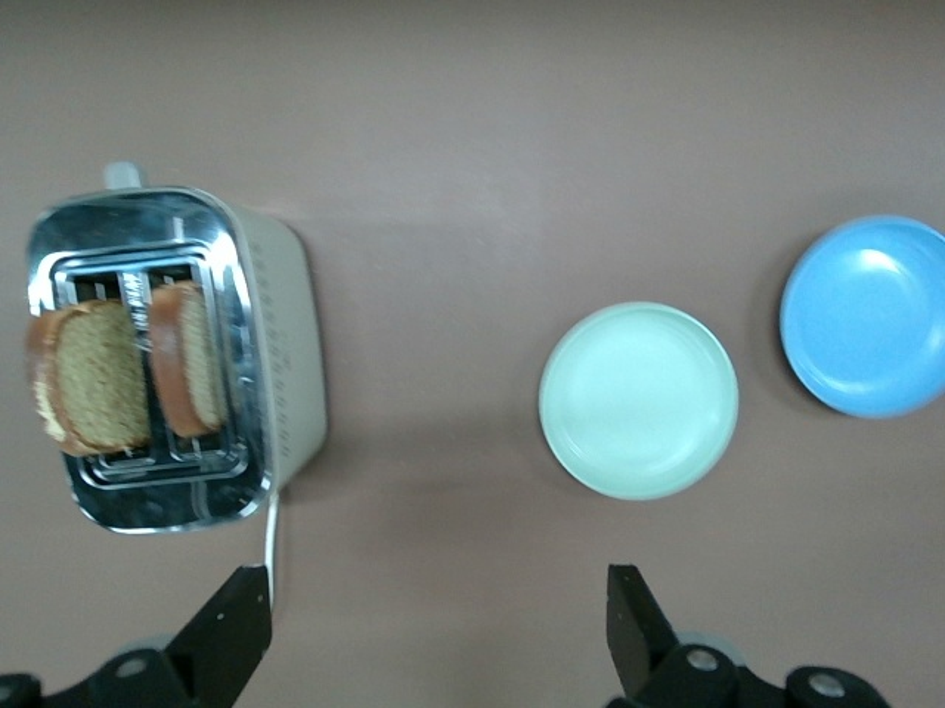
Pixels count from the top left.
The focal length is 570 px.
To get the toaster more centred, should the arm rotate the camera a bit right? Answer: no
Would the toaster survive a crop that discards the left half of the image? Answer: no
